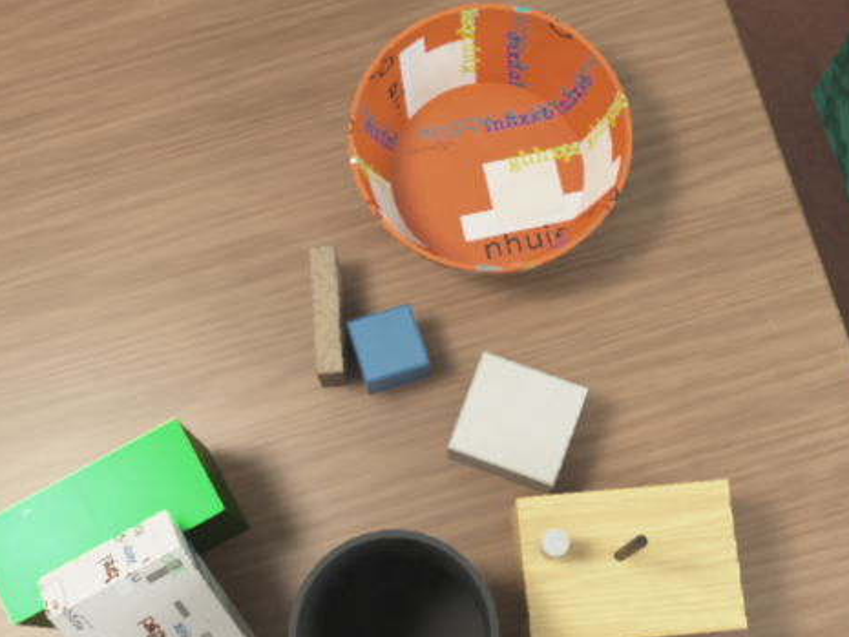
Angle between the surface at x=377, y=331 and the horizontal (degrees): 0°
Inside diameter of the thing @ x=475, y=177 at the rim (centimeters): 12.3cm
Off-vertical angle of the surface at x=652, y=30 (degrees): 90°
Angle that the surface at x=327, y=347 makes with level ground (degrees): 0°
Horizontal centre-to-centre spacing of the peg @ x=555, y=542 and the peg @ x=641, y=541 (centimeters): 2.9cm
